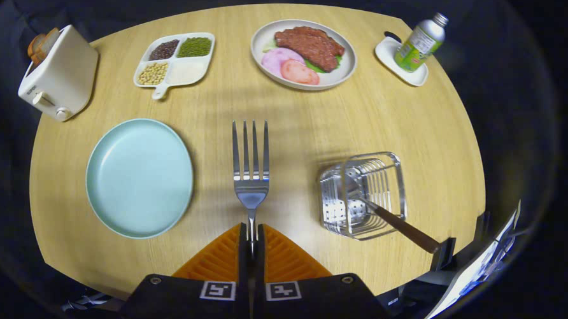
distance from camera to the small white dish located at (x=387, y=58) (cm):
38.6
farther one between the metal fork located at (x=252, y=194) and the surface at (x=116, y=204):
surface at (x=116, y=204)
estimated 3D distance, the small white dish located at (x=387, y=58) to the metal fork located at (x=252, y=194) (cm):
46.2
the surface at (x=119, y=103) distance to camera (cm):
30.6
the surface at (x=313, y=210) depth (from camera) (cm):
29.3
distance from camera to the light blue plate located at (x=139, y=177) (cm):
27.0
the surface at (x=318, y=95) depth value (cm):
33.9
